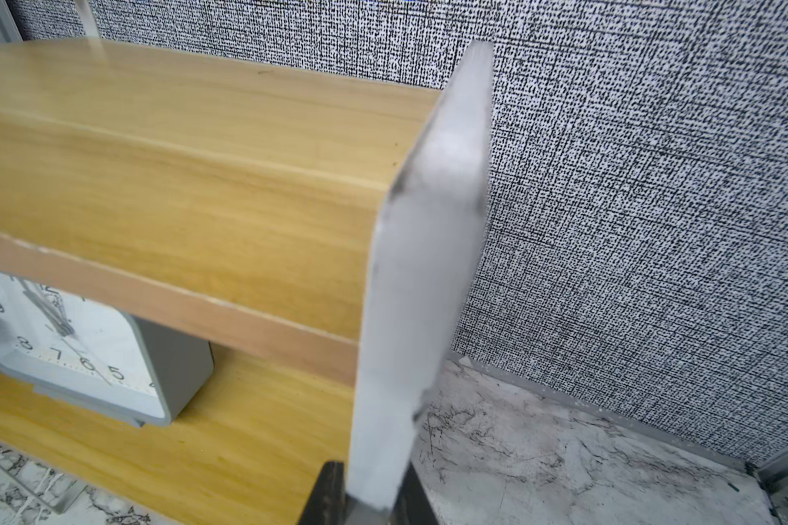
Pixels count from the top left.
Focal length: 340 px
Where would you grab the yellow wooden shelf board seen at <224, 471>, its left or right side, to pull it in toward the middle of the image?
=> Right
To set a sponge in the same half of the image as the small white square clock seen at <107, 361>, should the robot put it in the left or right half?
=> Left
